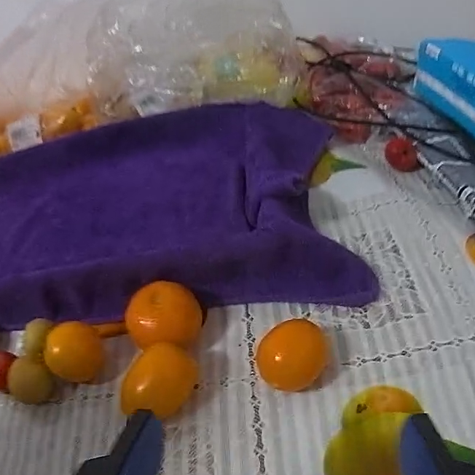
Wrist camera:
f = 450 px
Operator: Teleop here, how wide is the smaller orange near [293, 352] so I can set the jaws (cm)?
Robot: Somewhere near 3.3cm.
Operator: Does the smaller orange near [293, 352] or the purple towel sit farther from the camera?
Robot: It would be the purple towel.
